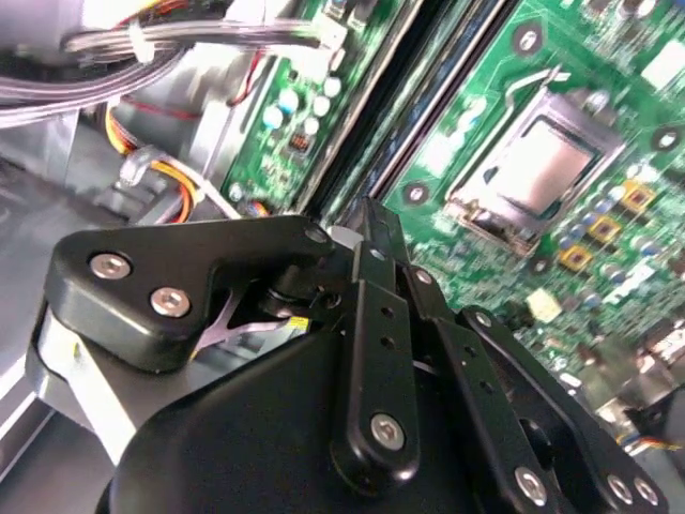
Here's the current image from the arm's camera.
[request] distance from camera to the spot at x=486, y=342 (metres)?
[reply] 0.114 m
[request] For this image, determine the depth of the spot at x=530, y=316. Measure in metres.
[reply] 0.228 m
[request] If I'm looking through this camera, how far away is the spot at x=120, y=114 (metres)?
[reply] 0.203 m
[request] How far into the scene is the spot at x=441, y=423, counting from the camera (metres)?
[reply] 0.082 m
